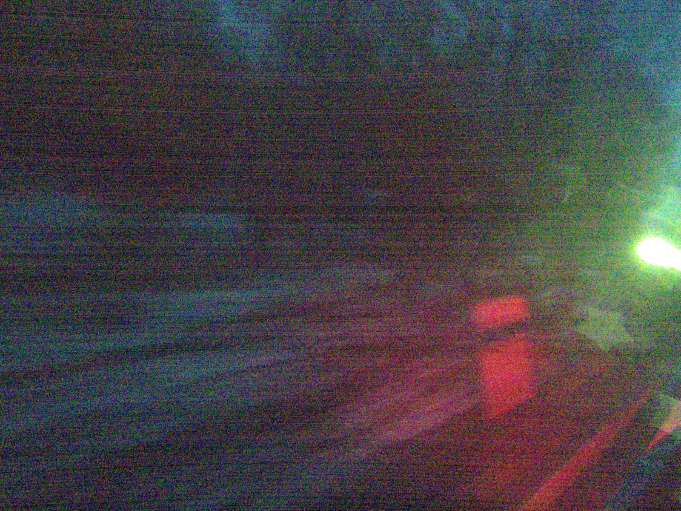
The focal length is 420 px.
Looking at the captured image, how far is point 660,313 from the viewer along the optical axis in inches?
407

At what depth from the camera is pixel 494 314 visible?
591cm

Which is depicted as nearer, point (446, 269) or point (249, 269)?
point (249, 269)

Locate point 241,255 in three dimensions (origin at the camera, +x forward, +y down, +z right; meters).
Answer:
(5.61, 0.00, -1.33)

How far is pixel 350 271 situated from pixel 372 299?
0.41 m

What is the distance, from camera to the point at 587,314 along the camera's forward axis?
24.9ft

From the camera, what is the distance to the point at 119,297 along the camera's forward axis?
3166mm

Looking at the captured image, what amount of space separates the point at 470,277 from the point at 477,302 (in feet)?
1.76

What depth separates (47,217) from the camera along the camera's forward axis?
14.1 feet

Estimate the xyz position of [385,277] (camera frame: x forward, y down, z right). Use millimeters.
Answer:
(5429, 266, 563)

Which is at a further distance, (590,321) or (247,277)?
(590,321)

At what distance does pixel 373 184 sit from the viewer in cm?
846

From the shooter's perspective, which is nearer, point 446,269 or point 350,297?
point 350,297

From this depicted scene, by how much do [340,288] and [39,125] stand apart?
3.18 meters

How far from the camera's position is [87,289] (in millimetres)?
3103

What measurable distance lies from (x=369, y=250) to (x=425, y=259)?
104 cm

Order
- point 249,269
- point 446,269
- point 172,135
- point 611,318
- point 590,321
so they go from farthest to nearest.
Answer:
point 611,318 → point 590,321 → point 446,269 → point 249,269 → point 172,135

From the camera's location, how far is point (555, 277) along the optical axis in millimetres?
8211

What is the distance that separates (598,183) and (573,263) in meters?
9.95

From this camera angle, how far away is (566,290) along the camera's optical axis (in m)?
7.99

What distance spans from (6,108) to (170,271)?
2267mm

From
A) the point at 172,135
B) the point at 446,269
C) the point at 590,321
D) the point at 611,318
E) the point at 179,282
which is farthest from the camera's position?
the point at 611,318

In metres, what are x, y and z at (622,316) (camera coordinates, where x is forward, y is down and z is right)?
(8.57, 1.13, 5.44)
